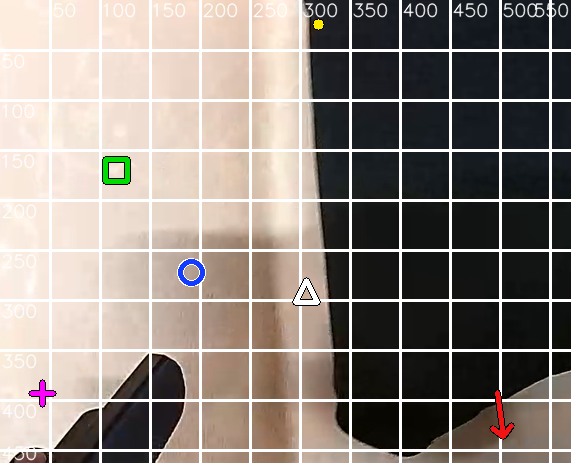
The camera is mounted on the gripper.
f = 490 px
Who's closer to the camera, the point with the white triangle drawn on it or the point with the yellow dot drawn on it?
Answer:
the point with the yellow dot drawn on it
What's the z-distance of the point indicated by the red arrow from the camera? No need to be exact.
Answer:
17 centimeters
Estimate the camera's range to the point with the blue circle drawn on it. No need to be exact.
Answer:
20 centimeters
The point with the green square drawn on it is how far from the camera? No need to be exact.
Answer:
20 centimeters
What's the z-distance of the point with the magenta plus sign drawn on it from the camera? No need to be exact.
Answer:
19 centimeters
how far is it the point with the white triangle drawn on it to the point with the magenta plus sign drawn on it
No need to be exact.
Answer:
13 centimeters
